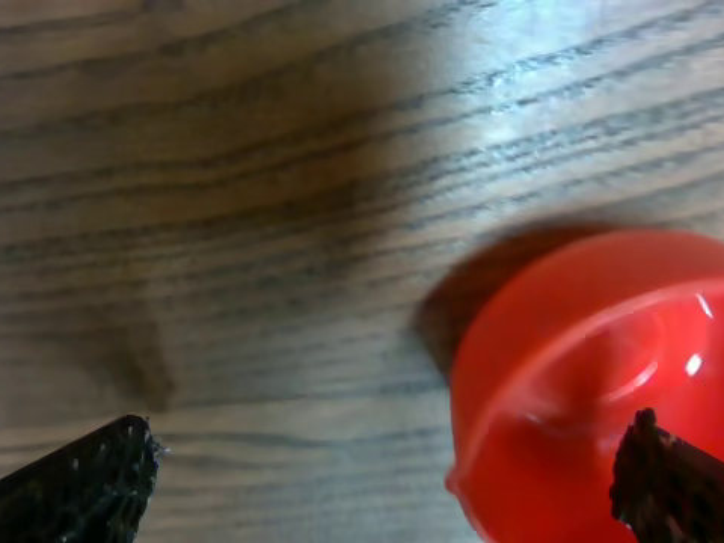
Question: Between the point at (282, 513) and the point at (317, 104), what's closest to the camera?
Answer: the point at (317, 104)

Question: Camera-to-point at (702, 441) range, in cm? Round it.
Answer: 9 cm

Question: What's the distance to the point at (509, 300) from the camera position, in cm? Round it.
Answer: 9 cm

